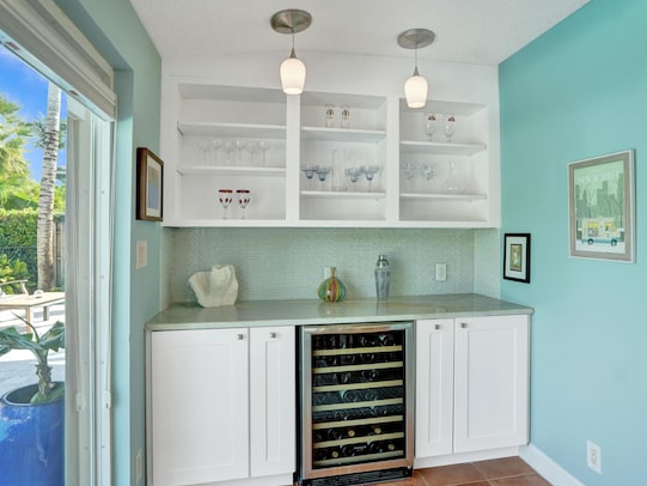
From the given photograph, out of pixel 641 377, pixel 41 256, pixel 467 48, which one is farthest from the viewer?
pixel 467 48

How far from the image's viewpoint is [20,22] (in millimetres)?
1061

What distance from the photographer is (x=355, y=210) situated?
2.76m

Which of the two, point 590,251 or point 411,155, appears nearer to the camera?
point 590,251

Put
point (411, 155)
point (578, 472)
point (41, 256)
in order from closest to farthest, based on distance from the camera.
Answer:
point (41, 256), point (578, 472), point (411, 155)

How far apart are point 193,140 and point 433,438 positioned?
2.25 metres

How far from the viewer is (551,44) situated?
6.99 ft

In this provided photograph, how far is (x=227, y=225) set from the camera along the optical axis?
7.85 ft

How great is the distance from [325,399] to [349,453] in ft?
1.09

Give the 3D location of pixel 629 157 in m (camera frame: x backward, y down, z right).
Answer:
(-1.64, -0.35, 1.27)

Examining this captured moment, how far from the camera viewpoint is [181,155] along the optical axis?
258 cm

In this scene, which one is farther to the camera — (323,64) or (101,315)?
(323,64)

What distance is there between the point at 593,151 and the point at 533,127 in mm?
498

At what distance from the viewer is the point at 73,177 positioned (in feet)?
4.88

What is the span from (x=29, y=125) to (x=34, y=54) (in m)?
0.20

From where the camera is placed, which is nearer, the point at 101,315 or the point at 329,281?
the point at 101,315

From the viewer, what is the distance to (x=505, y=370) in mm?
2314

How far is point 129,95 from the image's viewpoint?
1.80 metres

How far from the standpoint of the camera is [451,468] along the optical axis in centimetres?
232

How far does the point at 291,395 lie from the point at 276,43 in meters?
1.89

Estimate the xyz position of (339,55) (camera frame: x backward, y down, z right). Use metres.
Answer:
(-2.45, -1.11, 0.10)

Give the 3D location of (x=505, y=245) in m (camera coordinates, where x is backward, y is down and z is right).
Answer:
(-2.58, 0.02, 1.16)

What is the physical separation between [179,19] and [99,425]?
181 cm
